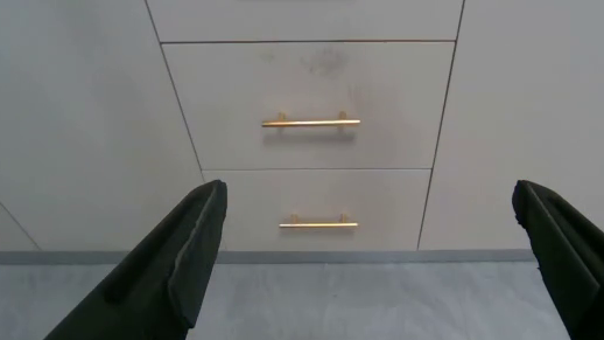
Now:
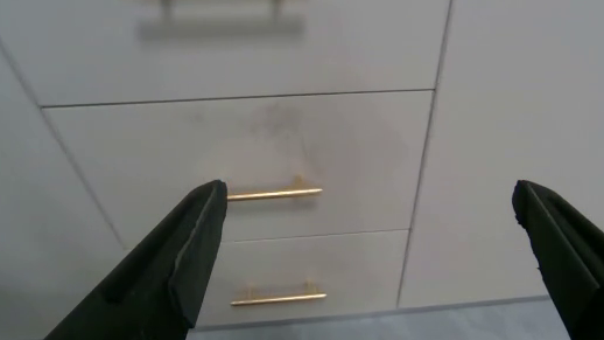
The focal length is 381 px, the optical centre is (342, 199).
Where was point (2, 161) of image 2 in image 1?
[127, 87]
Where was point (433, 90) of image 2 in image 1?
[454, 41]
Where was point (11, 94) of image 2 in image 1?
[144, 32]
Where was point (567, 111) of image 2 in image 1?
[563, 65]
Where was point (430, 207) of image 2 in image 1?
[449, 148]
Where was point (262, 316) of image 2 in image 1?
[302, 246]
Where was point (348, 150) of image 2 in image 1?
[383, 90]
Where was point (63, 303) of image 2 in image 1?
[145, 220]
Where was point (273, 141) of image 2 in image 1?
[326, 80]
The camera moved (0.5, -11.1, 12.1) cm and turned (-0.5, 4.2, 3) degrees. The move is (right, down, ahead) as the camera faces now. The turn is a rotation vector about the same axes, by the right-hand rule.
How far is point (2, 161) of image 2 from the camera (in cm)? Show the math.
Match in image 1: (127, 87)
Lens distortion: small
Corrected for the turn = (127, 87) rotated by (0.5, -4.2, -3) degrees = (82, 91)
Parallax in x = 82 - 2 = 80 px
Pixels from centre = 82 - 342 = -260 px
Depth = (focal length * move right - pixels from centre * move ahead) / parallax = (381 * 0.5 - (-260) * 12.1) / 80 = (190.5 - (-3146)) / 80 = 3336.5 / 80 = 41.7 cm
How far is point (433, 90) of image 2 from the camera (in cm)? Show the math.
Match in image 1: (454, 41)
Lens distortion: small
Corrected for the turn = (454, 41) rotated by (0.5, -4.2, -3) degrees = (416, 35)
Parallax in y = 35 - 90 = -55 px
Pixels from centre = 35 - 199 = -164 px
Depth = (focal length * move down - pixels from centre * move ahead) / parallax = (381 * (-11.1) - (-164) * 12.1) / (-55) = (-4229.1 - (-1984.4)) / (-55) = -2244.7 / (-55) = 40.8 cm
